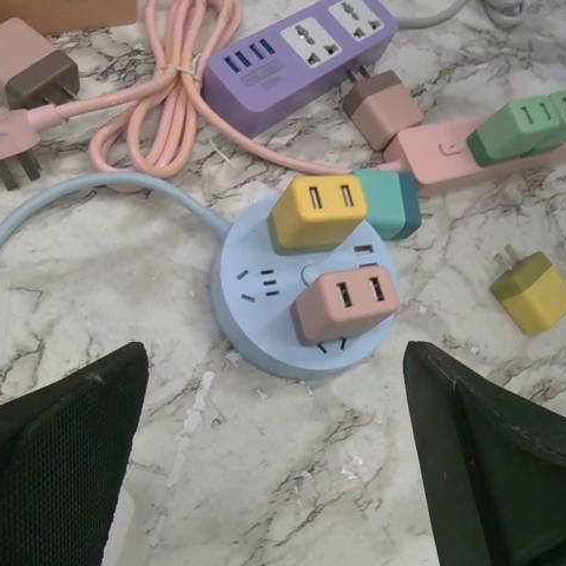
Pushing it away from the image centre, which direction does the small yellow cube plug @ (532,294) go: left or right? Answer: Right
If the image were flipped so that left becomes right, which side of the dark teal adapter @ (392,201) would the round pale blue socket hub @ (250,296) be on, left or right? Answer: Right
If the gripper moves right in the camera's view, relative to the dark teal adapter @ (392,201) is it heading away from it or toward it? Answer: Toward it
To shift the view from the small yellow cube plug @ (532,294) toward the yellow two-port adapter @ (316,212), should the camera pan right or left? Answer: Left
